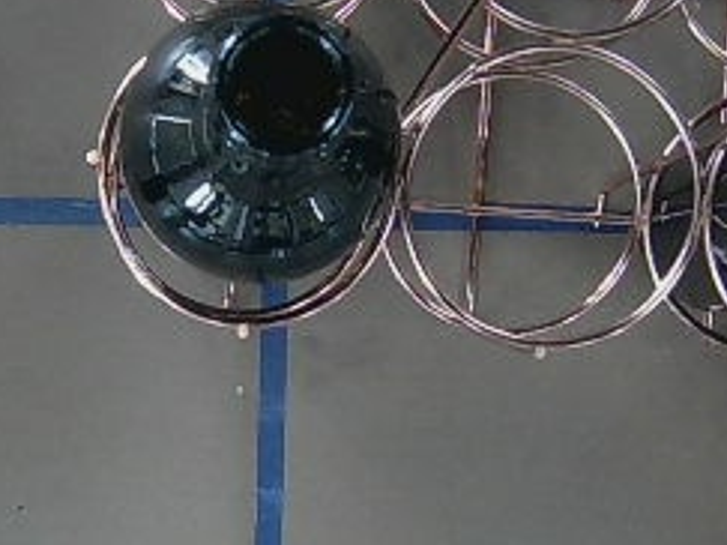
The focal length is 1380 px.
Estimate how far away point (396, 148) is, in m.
0.36
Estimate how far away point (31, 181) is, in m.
0.50
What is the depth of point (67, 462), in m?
0.51
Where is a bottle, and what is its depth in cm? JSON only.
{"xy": [258, 124], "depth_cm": 25.0}
